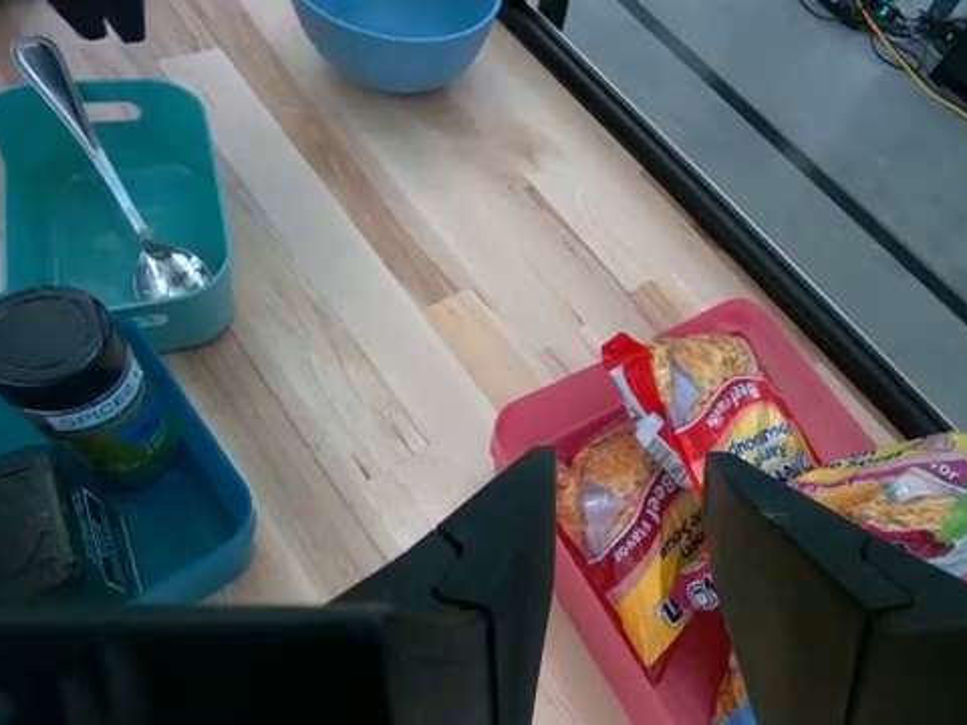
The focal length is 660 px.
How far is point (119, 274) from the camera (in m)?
0.371
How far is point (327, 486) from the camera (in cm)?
34.2
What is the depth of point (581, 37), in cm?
211.3
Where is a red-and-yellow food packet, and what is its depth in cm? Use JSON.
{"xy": [704, 403], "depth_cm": 32.4}
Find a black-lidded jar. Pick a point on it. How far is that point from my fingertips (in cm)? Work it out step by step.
Where the fingertips would meet: pixel (635, 476), depth ≈ 10.9 cm
Black-lidded jar: pixel (51, 353), depth ≈ 23.6 cm
Ahead = object depth - fingertip depth = 23.6 - 10.9 = 12.7 cm
Right of the fingertips ≈ -20.0 cm
Down from the fingertips ≈ -2.3 cm
Total distance = sqrt(ahead^2 + right^2 + down^2) = sqrt(12.7^2 + (-20.0)^2 + (-2.3)^2) = 23.8 cm
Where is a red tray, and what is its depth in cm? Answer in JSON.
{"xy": [557, 415], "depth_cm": 33.4}
